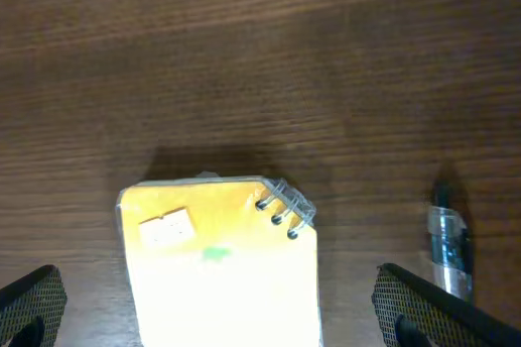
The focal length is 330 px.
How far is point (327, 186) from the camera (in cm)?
13.9
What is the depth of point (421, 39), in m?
0.123
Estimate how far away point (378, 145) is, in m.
0.133
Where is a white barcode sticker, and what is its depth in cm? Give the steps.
Location: (165, 231)
Opposite edges: (161, 216), (171, 244)
Span in the image = sqrt((171 - 161)^2 + (244 - 216)^2) = 30 px
Physical span: about 1.2 cm
Distance from the camera = focal length * physical span / span in the image = 330 * 1.2 / 30 = 13.2 cm
